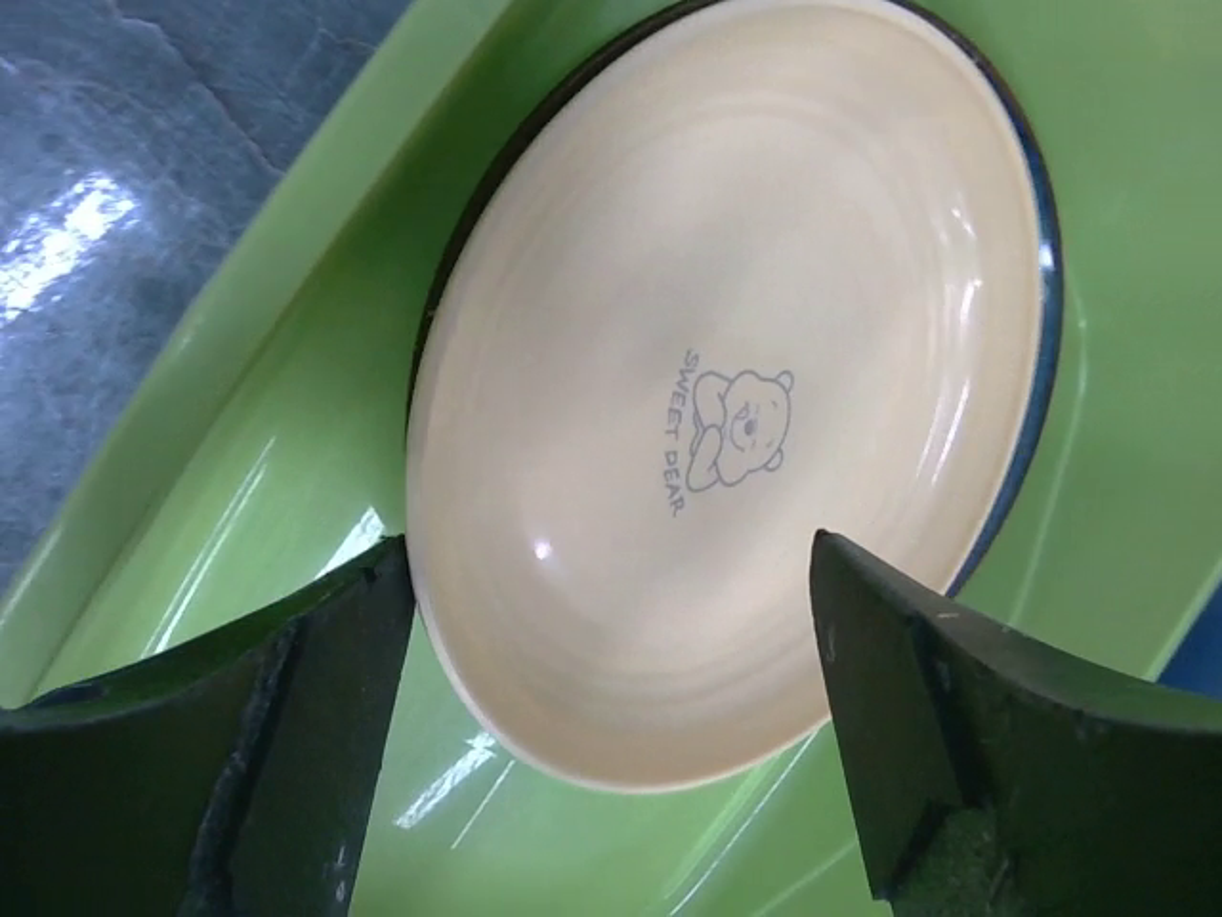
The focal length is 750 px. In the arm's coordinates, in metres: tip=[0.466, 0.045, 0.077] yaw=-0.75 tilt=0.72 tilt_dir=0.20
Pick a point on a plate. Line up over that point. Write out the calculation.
Plate: pixel (749, 291)
Spot straight below the gripper: (546, 503)
Error right in the image ≈ 0.060 m
Error up in the image ≈ 0.047 m
Image right, in the arm's axes = (cos(yaw), sin(yaw)) = (cos(-0.75), sin(-0.75)) = (0.732, -0.682)
Image up, in the arm's axes = (-sin(yaw), cos(yaw)) = (0.682, 0.732)
Move = error right · image right + error up · image up = 0.060 · (0.732, -0.682) + 0.047 · (0.682, 0.732) = (0.076, -0.007) m
Target = tip + move = (0.466, 0.045) + (0.076, -0.007) = (0.542, 0.038) m
Length of the move = √(0.076² + (-0.007)²) = 0.076 m
Lined up before moving (within 0.02 m)? 0.076 ≥ 0.02, so no
